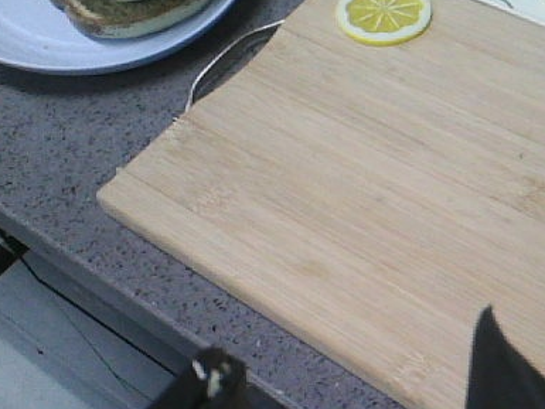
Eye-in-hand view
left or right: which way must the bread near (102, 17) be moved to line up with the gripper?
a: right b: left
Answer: a: right
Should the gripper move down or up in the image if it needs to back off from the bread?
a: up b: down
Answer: b: down
